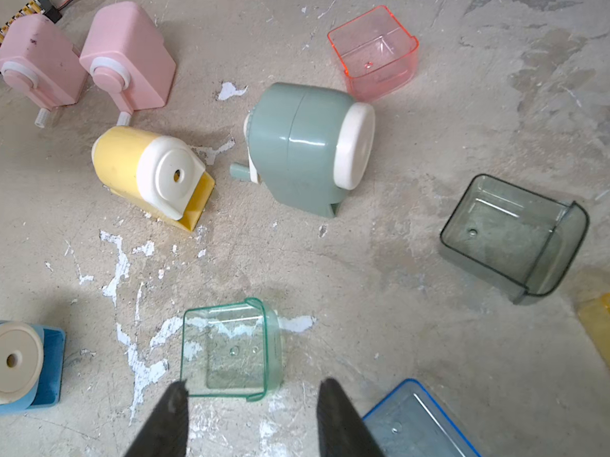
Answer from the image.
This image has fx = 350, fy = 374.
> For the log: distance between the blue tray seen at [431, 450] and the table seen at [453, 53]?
26.2cm
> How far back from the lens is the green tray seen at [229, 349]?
25.0cm
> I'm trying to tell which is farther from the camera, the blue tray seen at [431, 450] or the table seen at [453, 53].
The table
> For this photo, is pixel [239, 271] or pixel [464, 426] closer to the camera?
Pixel [464, 426]
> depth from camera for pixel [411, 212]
25.8cm
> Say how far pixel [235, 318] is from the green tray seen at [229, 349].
2.0cm
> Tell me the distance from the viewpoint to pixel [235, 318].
25.6cm
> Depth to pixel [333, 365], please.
23.5cm
